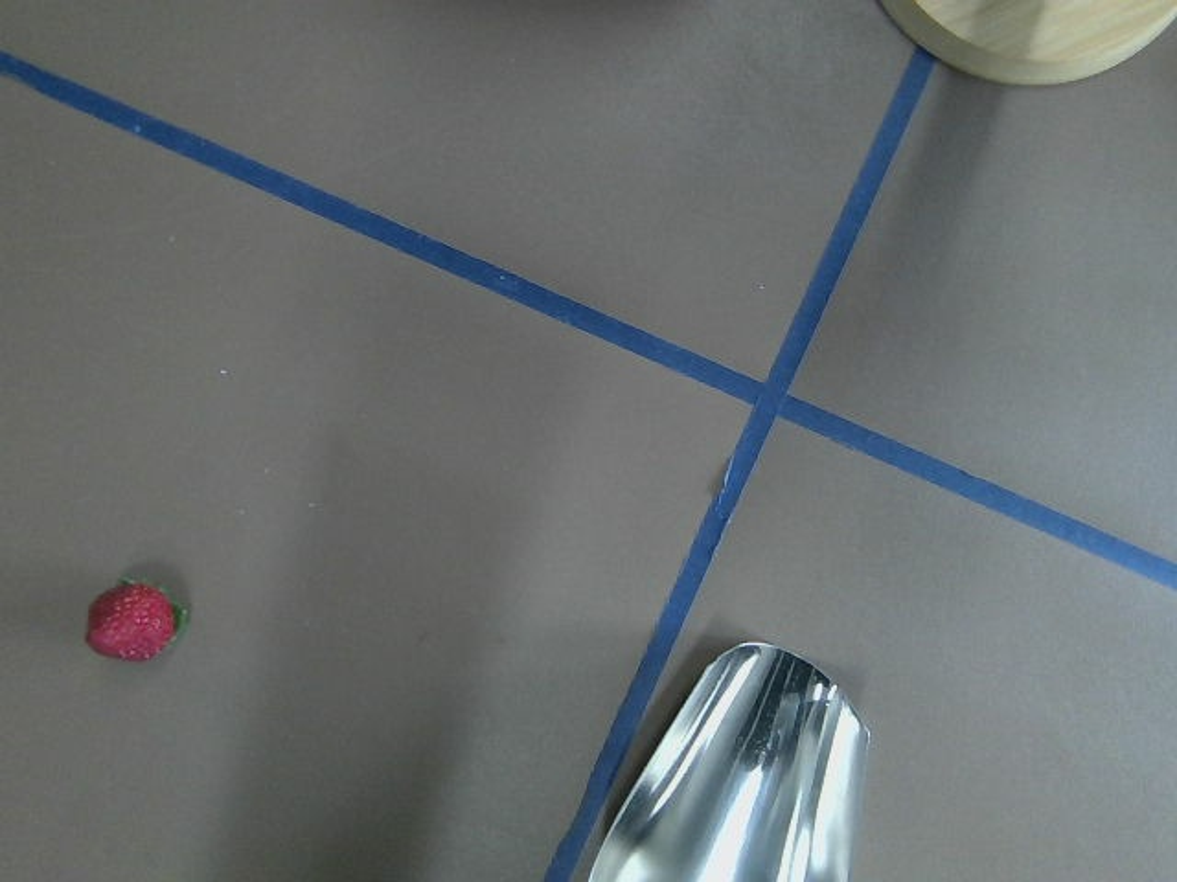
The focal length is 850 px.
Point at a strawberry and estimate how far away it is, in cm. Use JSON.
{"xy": [135, 623], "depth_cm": 33.3}
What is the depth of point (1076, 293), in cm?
35.3
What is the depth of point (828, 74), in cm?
35.2
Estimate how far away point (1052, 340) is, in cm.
35.4
